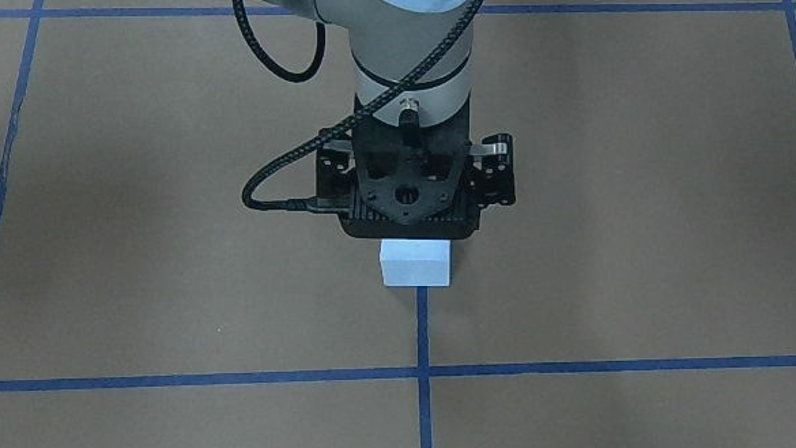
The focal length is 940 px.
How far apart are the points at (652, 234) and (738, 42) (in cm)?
25.7
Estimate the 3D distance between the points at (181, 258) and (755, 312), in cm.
53.6
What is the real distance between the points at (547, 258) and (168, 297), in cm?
35.0
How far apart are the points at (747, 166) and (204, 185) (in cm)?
53.2
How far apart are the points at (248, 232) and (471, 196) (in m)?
0.274
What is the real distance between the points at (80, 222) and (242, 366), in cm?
21.5
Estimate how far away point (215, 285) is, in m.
0.858
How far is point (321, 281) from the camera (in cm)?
86.5
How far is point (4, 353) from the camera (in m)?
0.821
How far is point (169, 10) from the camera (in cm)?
98.5
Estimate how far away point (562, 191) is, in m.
0.919
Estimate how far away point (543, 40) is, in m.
0.992
